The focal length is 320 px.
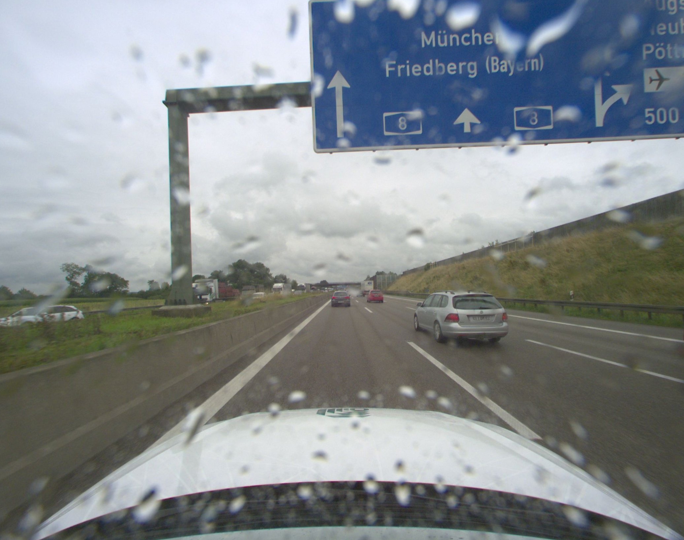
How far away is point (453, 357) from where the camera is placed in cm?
691

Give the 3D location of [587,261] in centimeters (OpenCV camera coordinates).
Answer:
(1990, -61, 2621)

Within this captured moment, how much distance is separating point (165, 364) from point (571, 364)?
7149mm

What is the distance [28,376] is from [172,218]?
288 inches

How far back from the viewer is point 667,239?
857 inches

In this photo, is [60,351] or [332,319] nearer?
[60,351]

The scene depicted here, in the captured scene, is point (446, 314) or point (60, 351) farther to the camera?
point (446, 314)

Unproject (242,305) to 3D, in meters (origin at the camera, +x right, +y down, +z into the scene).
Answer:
(-4.40, 1.59, 14.04)

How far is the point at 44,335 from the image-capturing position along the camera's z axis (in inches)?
183

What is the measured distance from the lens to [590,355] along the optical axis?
278 inches

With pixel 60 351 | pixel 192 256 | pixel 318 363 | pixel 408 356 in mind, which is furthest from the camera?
pixel 192 256

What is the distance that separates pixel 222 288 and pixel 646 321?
4180 centimetres

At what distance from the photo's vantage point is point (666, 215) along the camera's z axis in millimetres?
25373

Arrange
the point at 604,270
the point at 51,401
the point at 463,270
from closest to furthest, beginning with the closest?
the point at 51,401
the point at 604,270
the point at 463,270

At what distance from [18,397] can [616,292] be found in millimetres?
25666

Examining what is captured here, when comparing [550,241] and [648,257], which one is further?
[550,241]

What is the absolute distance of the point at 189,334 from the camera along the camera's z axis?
16.7 ft

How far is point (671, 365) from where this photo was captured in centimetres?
605

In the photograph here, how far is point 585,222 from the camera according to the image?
33613 mm

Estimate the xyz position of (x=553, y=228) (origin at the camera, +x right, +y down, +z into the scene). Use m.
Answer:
(25.07, -4.75, 38.57)

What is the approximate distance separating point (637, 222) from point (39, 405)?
37.4m

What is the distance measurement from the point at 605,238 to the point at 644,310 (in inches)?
745

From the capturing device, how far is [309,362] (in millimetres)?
6668
